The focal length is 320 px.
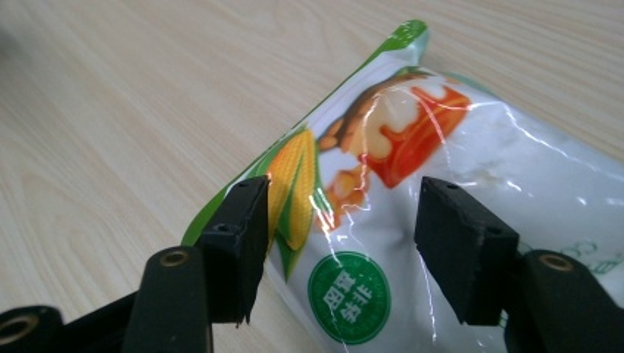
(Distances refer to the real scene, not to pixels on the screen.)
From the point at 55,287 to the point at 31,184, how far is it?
0.065m

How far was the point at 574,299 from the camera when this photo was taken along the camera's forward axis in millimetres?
55

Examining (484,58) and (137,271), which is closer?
(137,271)

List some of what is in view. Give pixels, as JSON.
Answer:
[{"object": "corn snack packet", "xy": [398, 219]}]

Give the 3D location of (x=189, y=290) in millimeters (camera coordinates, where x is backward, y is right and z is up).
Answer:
(-57, -22, -20)

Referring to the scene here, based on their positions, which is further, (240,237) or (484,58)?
(484,58)

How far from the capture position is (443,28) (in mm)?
183

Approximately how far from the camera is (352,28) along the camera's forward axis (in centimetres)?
19.2

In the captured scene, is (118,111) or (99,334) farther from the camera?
(118,111)

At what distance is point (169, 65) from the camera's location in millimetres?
201

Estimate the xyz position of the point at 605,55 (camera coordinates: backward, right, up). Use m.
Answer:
(-0.162, 0.149, 0.062)

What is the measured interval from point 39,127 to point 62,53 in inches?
2.35

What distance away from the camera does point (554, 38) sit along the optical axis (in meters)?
0.170

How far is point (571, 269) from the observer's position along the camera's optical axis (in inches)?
2.43

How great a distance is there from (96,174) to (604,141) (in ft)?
0.836

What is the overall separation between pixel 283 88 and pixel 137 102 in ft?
0.295

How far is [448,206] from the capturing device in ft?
0.262

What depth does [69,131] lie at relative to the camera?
0.191 m
